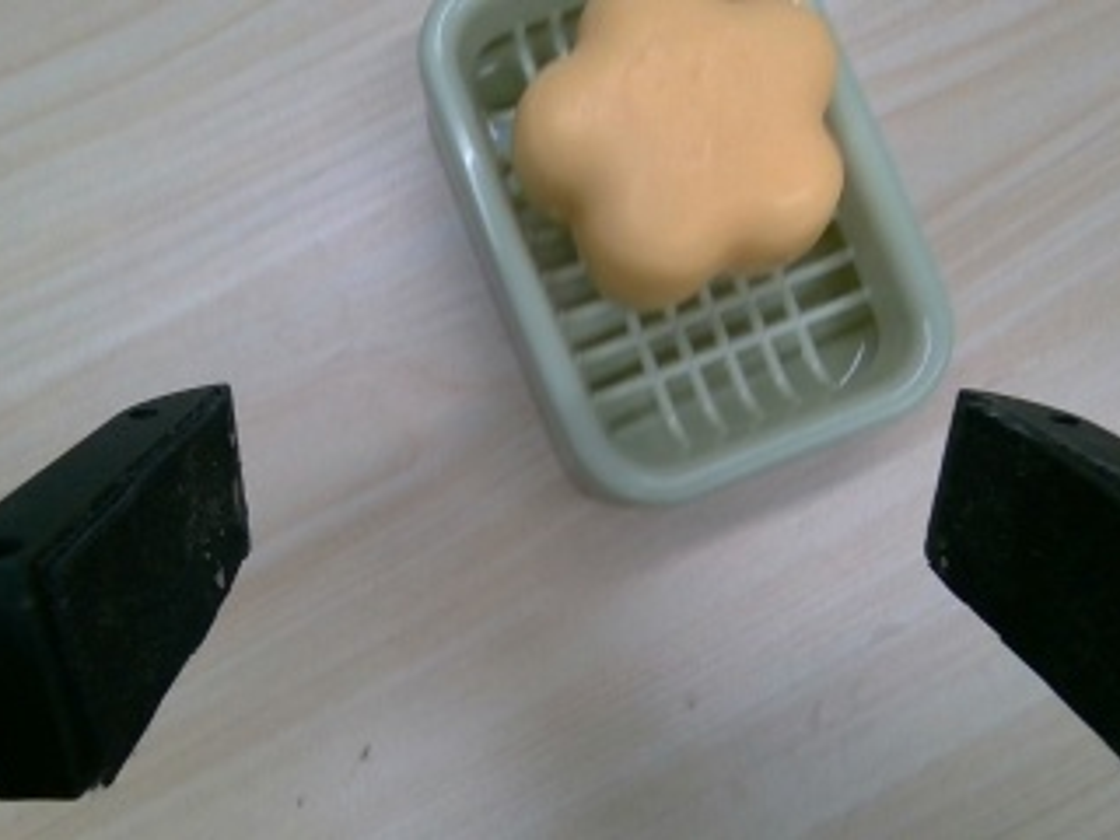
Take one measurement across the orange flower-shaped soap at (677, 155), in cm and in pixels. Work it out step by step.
Physical size ≈ 6.4 cm
Opposite edges: (516, 155), (838, 155)
Size in the image = 838 − 516 = 322 px
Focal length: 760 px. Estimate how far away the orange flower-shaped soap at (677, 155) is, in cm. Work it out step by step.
Depth = focal length × physical size / size in the image = 760 × 6.4 / 322 = 15.1 cm
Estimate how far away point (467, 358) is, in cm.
18.6
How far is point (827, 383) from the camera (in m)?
0.171
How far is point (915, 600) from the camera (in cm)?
18.4
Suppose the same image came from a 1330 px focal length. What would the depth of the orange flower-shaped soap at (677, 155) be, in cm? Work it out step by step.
Depth = focal length × physical size / size in the image = 1330 × 6.4 / 322 = 26.4 cm
